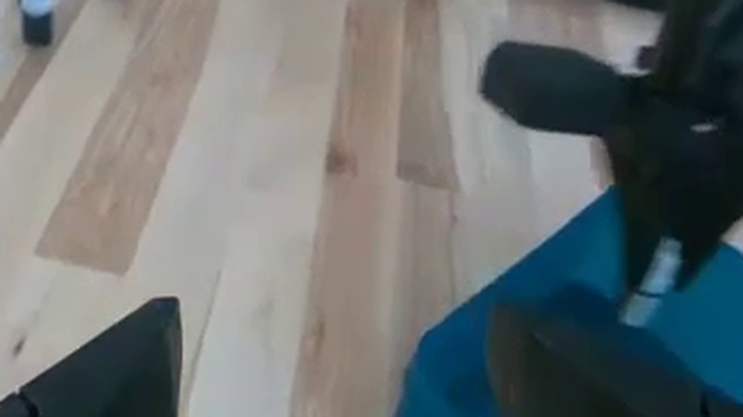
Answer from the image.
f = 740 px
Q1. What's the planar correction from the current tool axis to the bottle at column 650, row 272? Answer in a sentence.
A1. The alignment correction needed for the bottle at column 650, row 272 in the end effector's frame is 6.5 inches right and 3.7 inches down.

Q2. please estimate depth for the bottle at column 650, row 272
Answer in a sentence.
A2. That's 13.3 inches.

